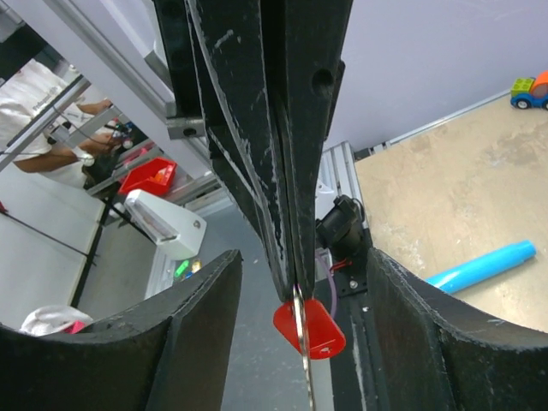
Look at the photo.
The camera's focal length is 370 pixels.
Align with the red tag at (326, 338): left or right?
right
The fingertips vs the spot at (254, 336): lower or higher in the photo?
higher
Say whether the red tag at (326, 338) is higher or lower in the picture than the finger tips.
lower
